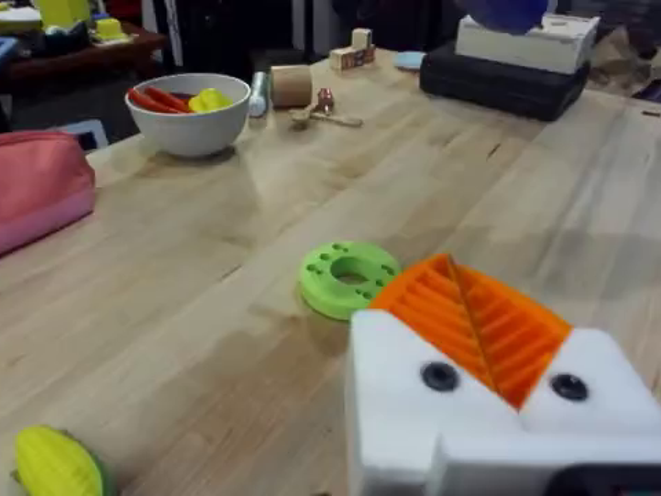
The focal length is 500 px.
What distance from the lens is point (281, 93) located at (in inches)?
29.89

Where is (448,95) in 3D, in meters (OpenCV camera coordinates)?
(0.194, -0.251, 0.830)

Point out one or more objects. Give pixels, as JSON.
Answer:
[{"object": "white bowl", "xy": [189, 112]}]

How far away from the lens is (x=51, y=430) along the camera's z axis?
29.7 cm

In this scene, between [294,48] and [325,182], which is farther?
[294,48]

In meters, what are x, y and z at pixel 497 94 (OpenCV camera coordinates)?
(0.257, -0.236, 0.773)

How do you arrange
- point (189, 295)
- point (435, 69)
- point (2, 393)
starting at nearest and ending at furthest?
point (2, 393)
point (189, 295)
point (435, 69)

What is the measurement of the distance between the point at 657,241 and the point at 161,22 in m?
2.898

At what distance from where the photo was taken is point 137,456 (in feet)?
1.014

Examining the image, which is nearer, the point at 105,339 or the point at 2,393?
the point at 2,393

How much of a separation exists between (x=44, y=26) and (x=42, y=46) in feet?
0.249

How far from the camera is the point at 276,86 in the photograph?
2.474 feet

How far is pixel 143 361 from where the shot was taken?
37.1cm

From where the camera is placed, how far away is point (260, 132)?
711 mm

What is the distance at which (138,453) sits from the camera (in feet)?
1.020

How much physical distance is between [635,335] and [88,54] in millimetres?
1476

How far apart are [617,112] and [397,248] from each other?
532mm

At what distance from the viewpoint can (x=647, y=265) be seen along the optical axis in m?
0.473
